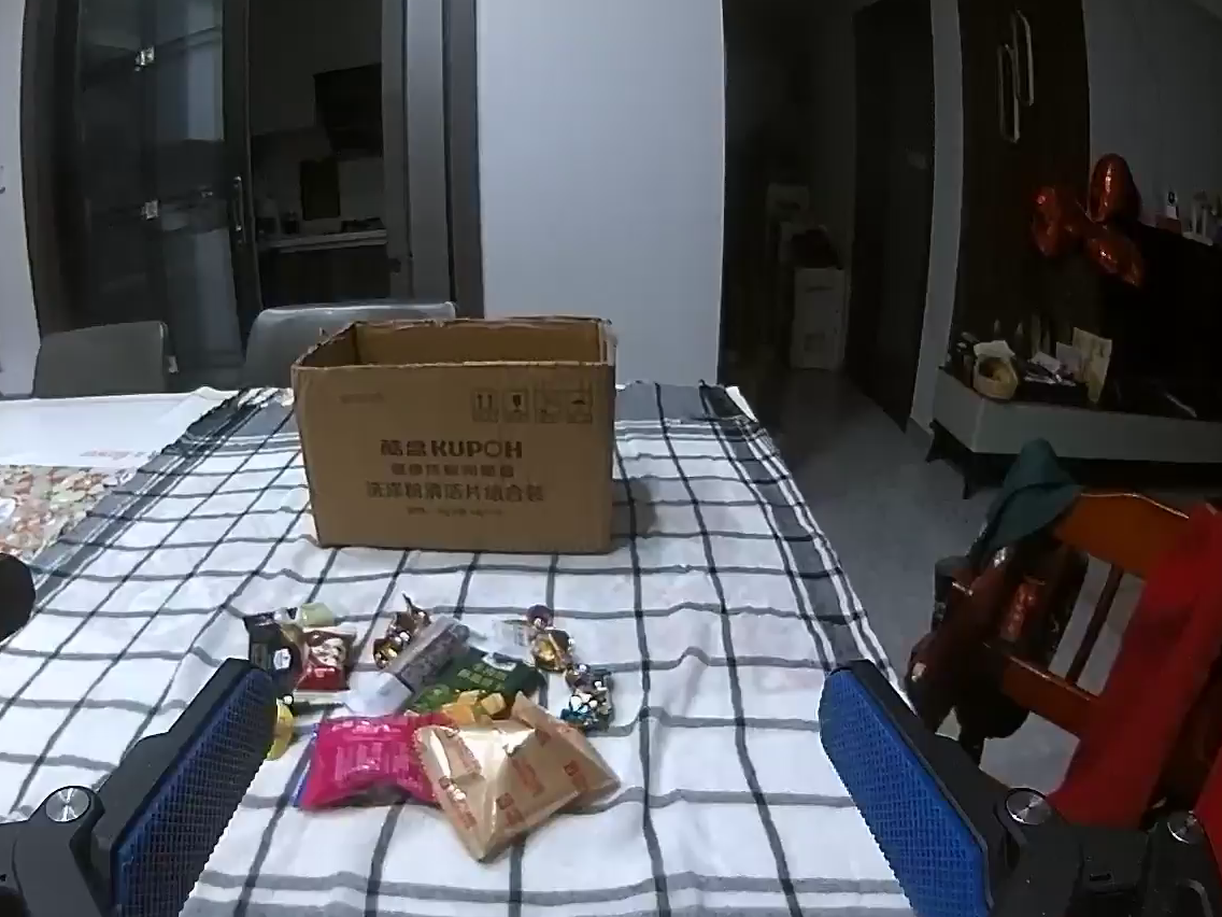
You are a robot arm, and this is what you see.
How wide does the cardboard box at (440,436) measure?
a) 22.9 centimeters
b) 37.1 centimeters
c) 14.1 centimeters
a) 22.9 centimeters
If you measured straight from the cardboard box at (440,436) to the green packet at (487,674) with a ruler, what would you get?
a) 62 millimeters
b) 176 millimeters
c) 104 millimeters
b) 176 millimeters
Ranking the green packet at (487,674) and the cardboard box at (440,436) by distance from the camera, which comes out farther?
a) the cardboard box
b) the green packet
a) the cardboard box
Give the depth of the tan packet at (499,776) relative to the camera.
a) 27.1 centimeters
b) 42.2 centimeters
a) 27.1 centimeters
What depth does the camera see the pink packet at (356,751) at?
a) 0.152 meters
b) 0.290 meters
b) 0.290 meters
